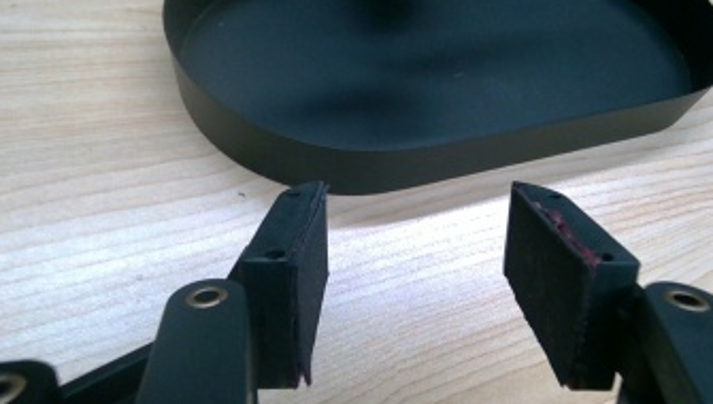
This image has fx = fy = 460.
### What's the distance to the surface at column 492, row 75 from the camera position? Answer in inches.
9.4

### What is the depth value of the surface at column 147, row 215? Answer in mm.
172

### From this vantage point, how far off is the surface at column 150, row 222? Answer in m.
0.171

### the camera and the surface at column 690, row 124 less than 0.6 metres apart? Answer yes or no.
yes

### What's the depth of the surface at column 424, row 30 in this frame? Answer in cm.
25.0

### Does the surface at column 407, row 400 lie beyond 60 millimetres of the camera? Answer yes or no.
yes

